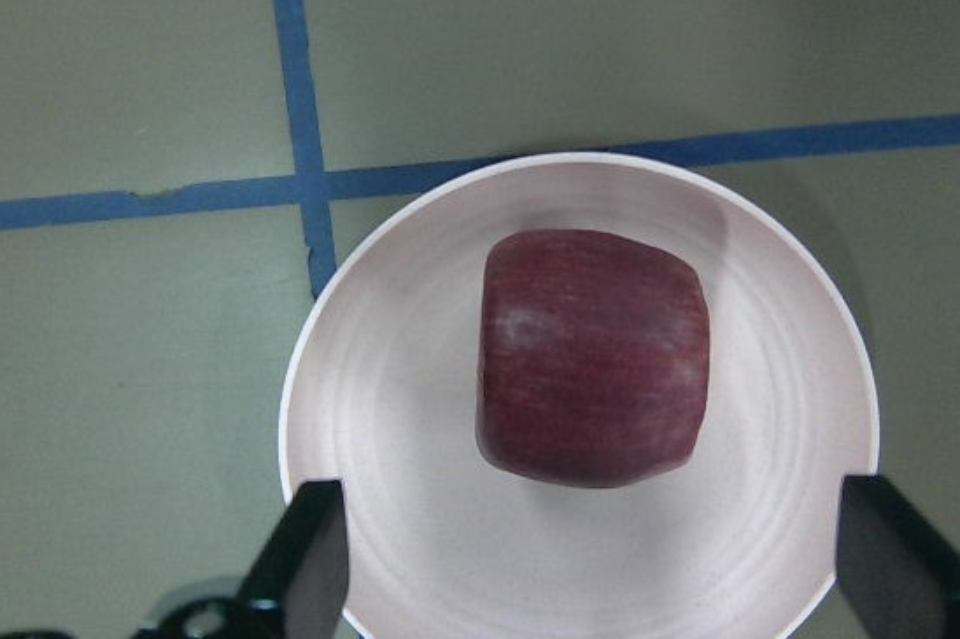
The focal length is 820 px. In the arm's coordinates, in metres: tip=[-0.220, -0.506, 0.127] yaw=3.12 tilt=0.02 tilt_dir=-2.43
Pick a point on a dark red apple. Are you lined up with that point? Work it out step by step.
Dark red apple: at (596, 337)
Spot straight below the gripper: (577, 409)
Offset right in the picture ≈ 0.005 m
Offset up in the picture ≈ 0.018 m
Picture right, in the arm's axes = (cos(yaw), sin(yaw)) = (cos(3.12), sin(3.12)) = (-1.000, 0.022)
Picture up, in the arm's axes = (-sin(yaw), cos(yaw)) = (-0.022, -1.000)
Move = offset right · picture right + offset up · picture up = 0.005 · (-1.000, 0.022) + 0.018 · (-0.022, -1.000) = (-0.005, -0.018) m
Goal = tip + move = (-0.220, -0.506) + (-0.005, -0.018) = (-0.225, -0.524) m
Length of the move = √((-0.005)² + (-0.018)²) = 0.019 m
Lined up (within 0.02 m)? 0.019 < 0.02, so yes
